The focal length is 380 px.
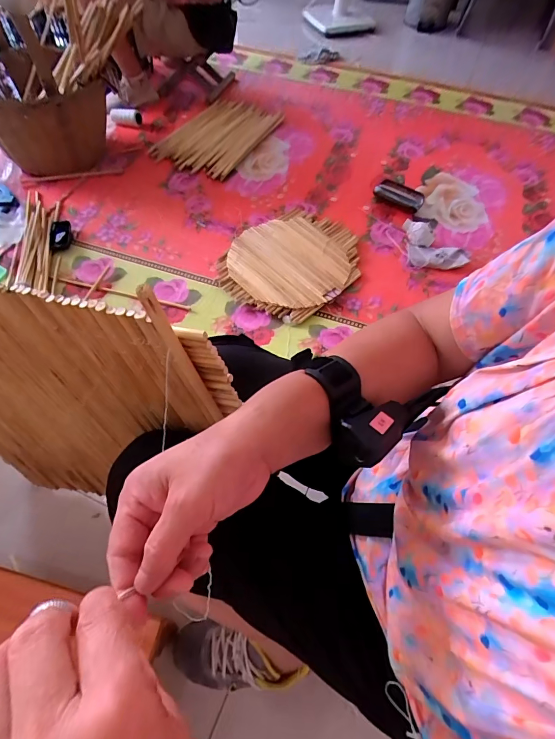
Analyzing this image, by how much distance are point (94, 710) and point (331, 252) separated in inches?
40.42

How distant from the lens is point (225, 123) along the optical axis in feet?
3.925

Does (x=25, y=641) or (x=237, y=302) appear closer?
(x=25, y=641)

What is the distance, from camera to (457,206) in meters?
1.220

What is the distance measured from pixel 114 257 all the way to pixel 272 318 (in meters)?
0.469

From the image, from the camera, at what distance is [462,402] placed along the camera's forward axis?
0.293m

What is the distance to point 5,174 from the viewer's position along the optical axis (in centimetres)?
97.0

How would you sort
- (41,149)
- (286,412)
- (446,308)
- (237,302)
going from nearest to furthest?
(286,412) → (446,308) → (237,302) → (41,149)

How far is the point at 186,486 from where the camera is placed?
218 millimetres

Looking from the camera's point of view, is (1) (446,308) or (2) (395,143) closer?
(1) (446,308)

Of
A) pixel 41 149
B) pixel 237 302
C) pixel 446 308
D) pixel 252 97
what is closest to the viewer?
pixel 446 308

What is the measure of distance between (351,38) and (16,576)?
74.02 inches

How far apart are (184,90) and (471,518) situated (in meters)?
1.541

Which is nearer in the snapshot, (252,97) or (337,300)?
(337,300)

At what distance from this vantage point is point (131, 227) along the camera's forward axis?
1.079 metres

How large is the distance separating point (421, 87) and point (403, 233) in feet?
2.695

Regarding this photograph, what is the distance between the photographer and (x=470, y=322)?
0.304 meters

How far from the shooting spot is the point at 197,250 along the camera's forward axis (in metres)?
1.035

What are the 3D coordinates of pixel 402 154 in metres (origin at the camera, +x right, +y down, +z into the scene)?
(0.434, -0.750, 1.328)

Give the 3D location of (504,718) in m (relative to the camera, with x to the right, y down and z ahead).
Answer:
(0.117, 0.181, 0.197)

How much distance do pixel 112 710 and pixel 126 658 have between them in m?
0.019

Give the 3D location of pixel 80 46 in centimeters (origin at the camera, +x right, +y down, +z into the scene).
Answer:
(-47.3, -77.7, 91.6)

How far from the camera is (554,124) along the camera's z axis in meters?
1.542
